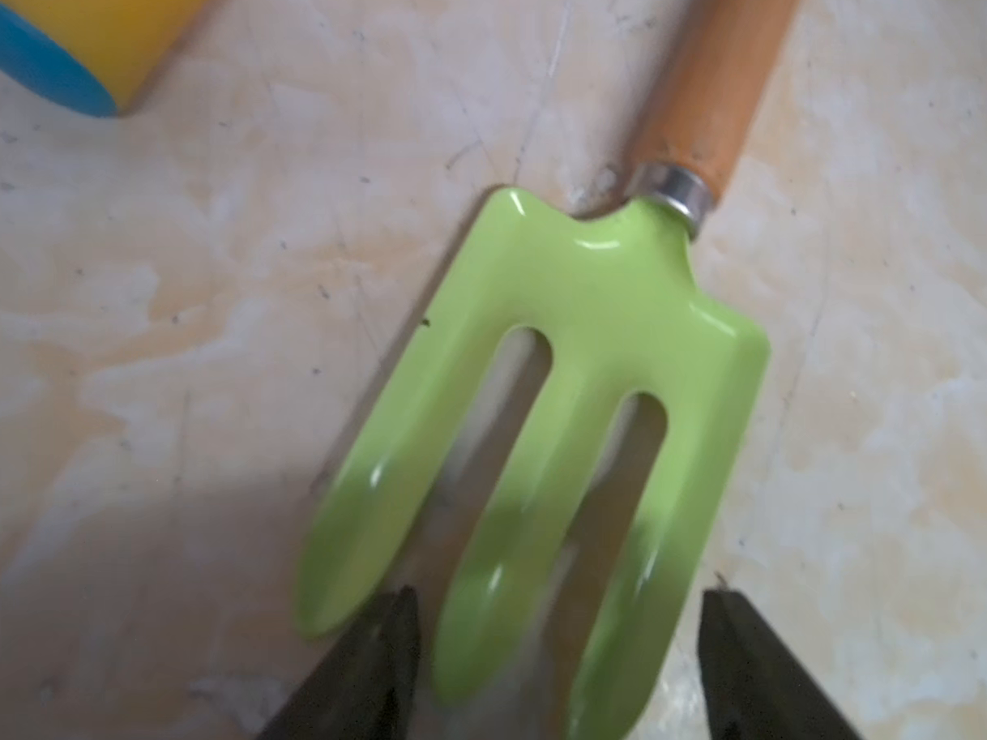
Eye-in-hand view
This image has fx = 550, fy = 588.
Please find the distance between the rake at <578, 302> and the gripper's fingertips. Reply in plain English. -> My estimate: 0.058 m.
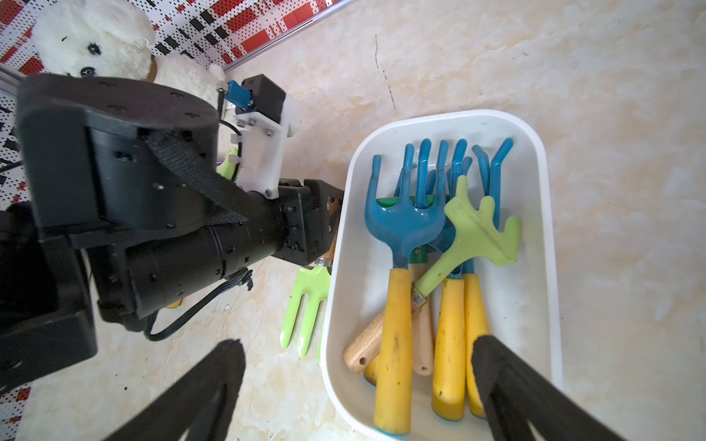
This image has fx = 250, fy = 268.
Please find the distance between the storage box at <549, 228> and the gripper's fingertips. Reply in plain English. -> My estimate: 0.158 m.
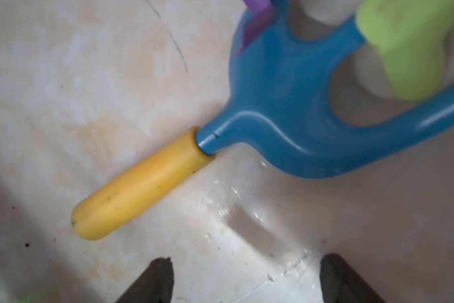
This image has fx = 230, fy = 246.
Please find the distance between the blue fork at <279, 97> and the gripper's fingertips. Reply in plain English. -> My estimate: 0.069 m.
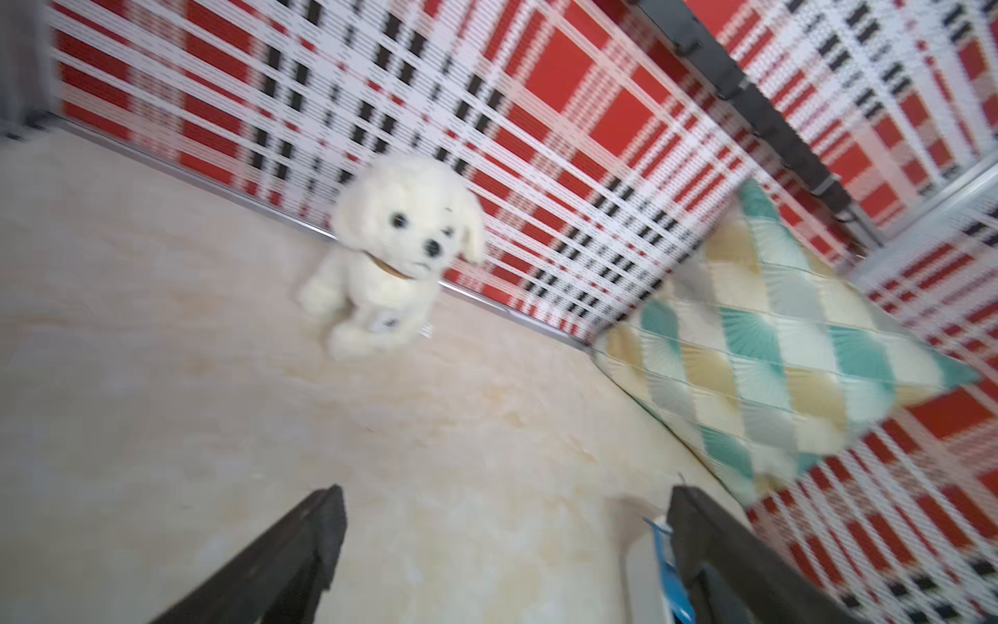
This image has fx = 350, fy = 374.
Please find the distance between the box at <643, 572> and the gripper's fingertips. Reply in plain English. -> My estimate: 0.403 m.
